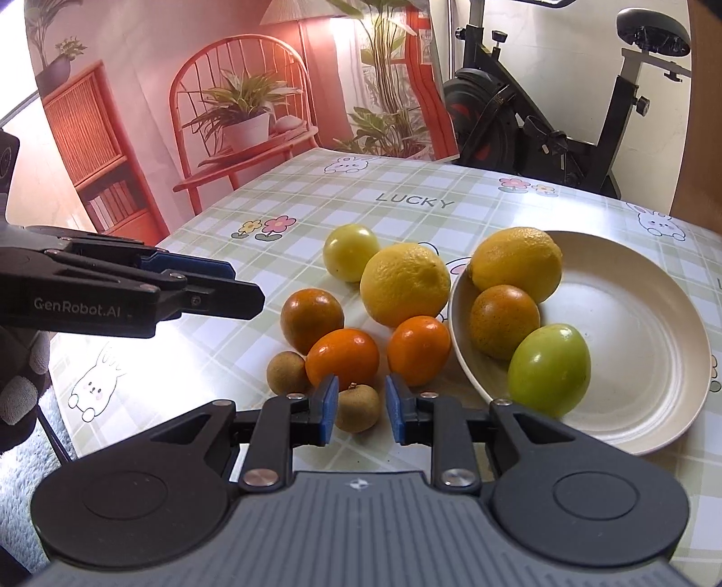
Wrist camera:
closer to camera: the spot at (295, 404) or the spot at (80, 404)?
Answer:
spot at (295, 404)
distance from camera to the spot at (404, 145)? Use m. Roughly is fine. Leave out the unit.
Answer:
1.07
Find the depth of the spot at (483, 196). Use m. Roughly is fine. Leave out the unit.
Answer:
0.36
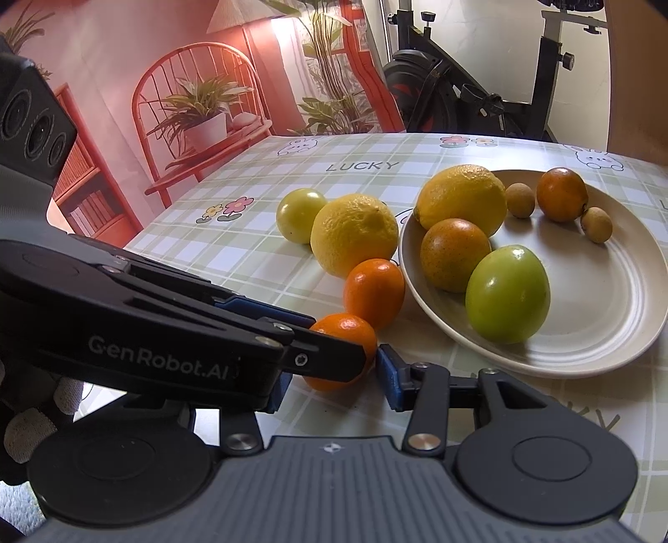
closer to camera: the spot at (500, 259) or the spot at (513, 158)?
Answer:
spot at (500, 259)
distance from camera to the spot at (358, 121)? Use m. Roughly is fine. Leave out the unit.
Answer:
1.06
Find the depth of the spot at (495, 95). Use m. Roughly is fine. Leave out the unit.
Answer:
0.64
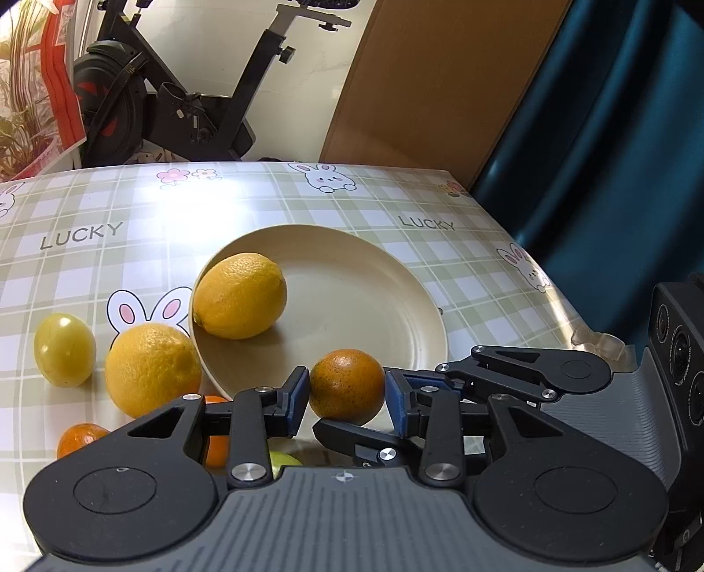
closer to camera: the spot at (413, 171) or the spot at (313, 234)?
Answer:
spot at (313, 234)
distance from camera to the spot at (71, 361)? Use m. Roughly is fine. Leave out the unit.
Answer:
0.14
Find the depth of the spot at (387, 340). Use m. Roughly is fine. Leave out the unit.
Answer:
0.26
